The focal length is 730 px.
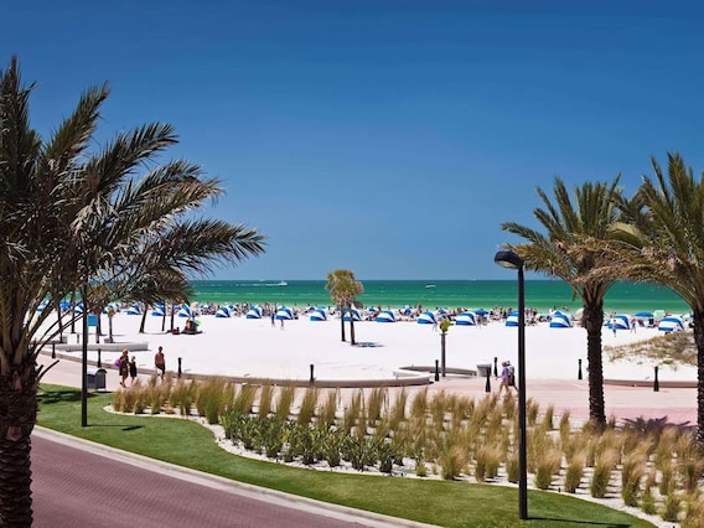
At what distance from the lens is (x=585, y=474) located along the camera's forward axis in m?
16.2

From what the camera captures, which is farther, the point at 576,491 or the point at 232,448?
the point at 232,448

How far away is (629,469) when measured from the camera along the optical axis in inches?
564

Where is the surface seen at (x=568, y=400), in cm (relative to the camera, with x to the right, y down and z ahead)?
(791, 501, 2665)

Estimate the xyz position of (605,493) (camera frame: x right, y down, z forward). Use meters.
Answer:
(4.99, 4.52, 14.33)

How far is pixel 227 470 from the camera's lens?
52.3ft

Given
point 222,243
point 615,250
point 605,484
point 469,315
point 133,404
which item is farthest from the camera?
point 469,315

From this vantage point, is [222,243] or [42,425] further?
[42,425]

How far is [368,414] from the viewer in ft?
69.2

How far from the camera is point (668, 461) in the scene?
15.2 meters

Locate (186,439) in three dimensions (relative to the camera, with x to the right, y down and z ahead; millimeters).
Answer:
(-4346, 4606, 19071)

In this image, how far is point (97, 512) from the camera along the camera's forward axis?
12.9 m

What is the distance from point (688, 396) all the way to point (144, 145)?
24.5 m

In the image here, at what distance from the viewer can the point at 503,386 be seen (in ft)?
93.9

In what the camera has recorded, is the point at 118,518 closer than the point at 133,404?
Yes

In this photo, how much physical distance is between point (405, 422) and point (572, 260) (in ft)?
22.7

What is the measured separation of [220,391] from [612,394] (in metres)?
15.6

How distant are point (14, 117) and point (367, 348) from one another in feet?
131

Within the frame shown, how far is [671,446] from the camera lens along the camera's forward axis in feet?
54.6

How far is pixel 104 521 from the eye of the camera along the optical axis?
12.4m

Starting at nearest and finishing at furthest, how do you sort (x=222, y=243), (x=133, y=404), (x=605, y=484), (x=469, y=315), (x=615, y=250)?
(x=222, y=243), (x=605, y=484), (x=615, y=250), (x=133, y=404), (x=469, y=315)

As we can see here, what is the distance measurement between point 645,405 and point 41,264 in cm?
2197

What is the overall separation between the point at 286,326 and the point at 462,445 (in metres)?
56.8
